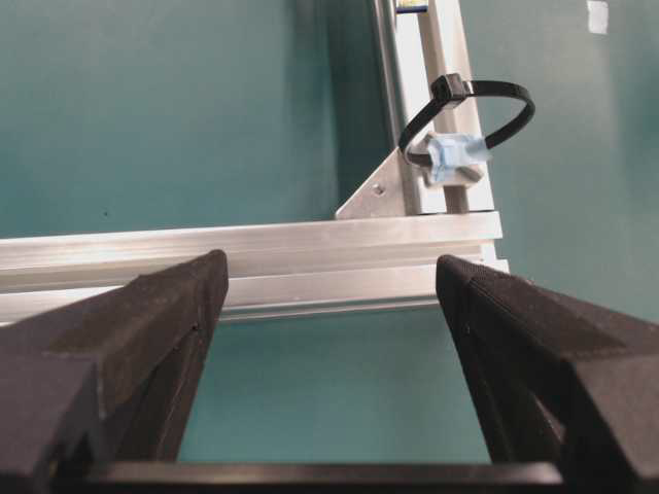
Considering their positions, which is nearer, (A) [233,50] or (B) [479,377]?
(B) [479,377]

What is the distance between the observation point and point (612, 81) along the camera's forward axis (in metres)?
0.300

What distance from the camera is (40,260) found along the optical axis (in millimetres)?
218

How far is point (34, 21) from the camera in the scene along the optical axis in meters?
0.270

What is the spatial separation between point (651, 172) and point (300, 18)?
17.0 centimetres

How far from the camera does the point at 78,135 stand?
25.8 cm

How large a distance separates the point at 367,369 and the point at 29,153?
15.5 centimetres

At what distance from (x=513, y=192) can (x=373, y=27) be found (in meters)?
0.095

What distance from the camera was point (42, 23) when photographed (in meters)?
0.270

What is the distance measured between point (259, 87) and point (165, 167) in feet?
0.173

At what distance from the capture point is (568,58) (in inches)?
11.84

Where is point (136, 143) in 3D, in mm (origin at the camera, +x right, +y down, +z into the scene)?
(-72, -40, 260)

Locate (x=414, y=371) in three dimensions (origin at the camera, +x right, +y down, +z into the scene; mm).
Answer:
(37, 49, 250)

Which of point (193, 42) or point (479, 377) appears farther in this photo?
point (193, 42)

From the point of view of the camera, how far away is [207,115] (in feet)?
0.879

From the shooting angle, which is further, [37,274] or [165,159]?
[165,159]

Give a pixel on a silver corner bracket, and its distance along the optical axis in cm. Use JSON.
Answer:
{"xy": [376, 197], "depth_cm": 24.1}

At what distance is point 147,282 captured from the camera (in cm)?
14.0
